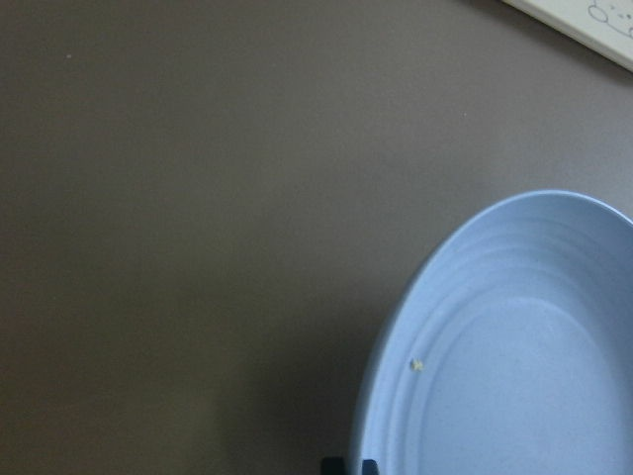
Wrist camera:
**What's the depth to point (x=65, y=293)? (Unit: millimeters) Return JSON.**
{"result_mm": 194}

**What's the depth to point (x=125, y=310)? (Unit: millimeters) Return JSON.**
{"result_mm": 200}

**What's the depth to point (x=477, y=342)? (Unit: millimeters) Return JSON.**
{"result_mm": 203}

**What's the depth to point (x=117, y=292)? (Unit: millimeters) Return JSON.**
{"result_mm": 201}

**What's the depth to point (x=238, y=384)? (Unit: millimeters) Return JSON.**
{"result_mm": 209}

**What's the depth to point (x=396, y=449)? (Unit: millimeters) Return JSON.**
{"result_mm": 179}

